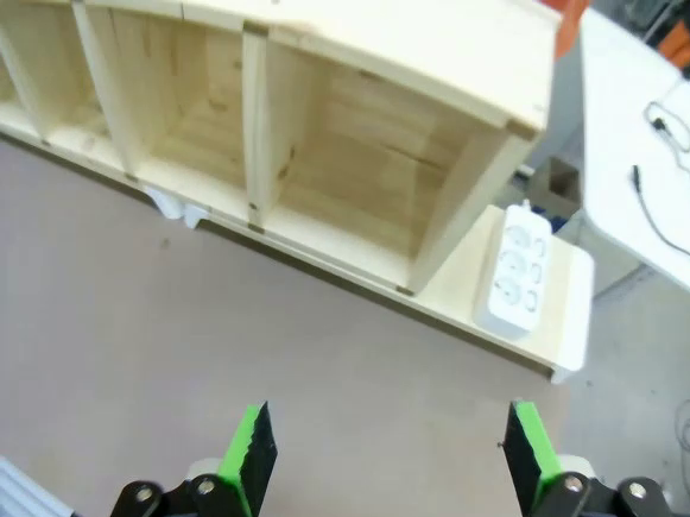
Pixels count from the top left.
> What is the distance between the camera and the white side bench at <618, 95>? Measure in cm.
Roughly 101.1 cm from the viewpoint.
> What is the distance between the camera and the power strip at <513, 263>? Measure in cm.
Roughly 52.0 cm from the viewpoint.
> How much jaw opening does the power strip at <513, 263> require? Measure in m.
I'd put it at 0.084 m.
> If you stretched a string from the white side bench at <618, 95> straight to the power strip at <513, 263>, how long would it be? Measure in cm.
approx 88.5 cm
